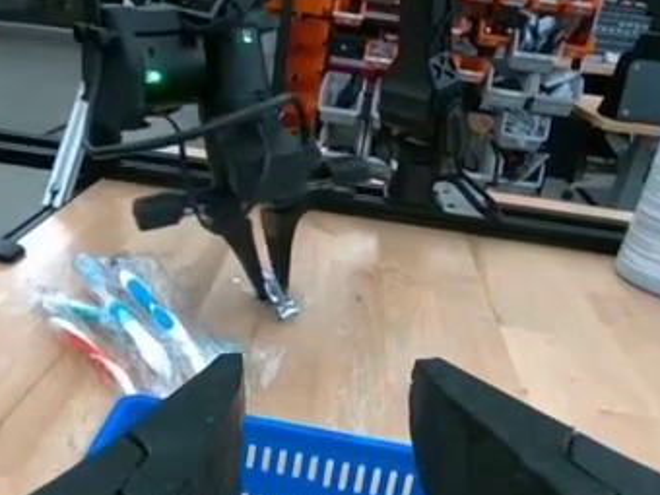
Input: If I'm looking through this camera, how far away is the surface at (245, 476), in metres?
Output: 0.279 metres
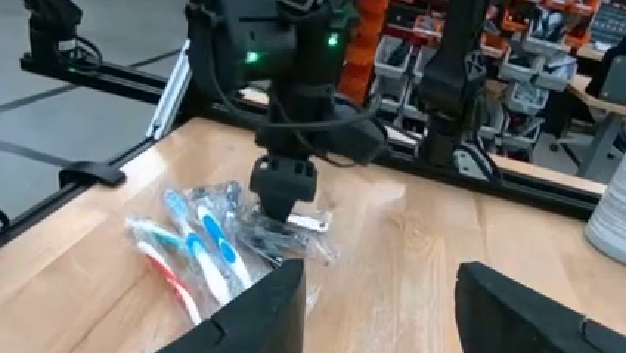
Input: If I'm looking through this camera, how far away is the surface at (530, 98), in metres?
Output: 2.068 metres
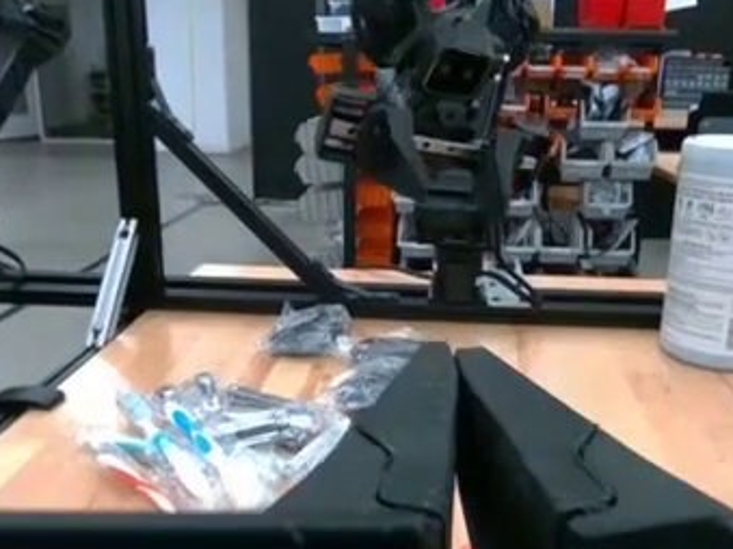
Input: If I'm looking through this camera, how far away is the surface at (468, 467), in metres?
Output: 0.089 metres
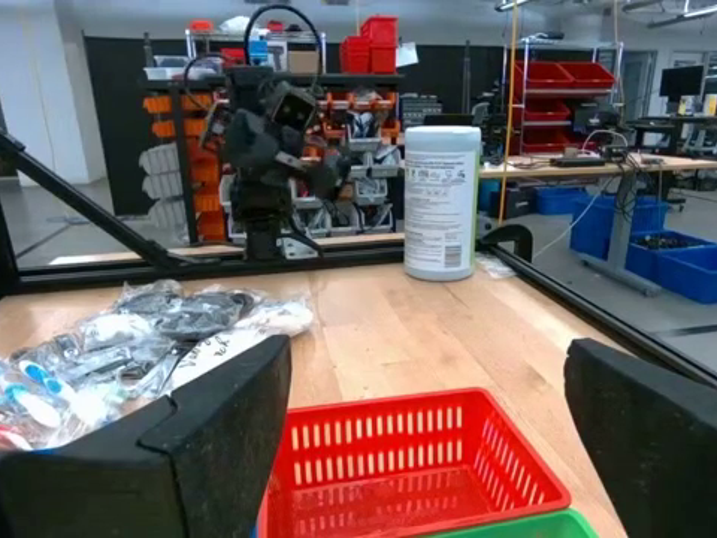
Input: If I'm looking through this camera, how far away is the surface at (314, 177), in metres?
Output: 0.579 metres
